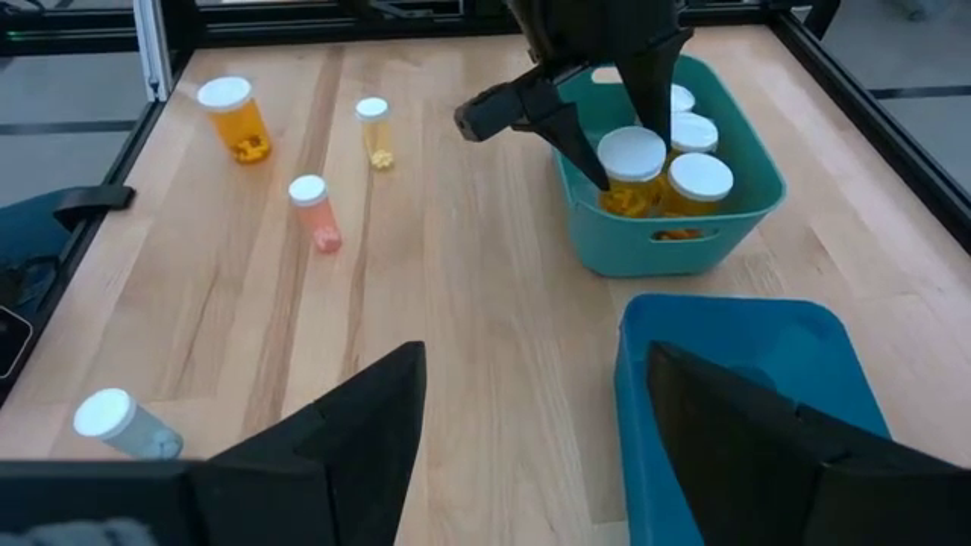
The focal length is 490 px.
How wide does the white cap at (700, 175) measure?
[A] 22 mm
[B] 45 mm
B
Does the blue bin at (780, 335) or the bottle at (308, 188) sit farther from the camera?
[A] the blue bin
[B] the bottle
B
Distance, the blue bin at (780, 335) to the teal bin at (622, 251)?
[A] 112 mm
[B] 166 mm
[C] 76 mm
A
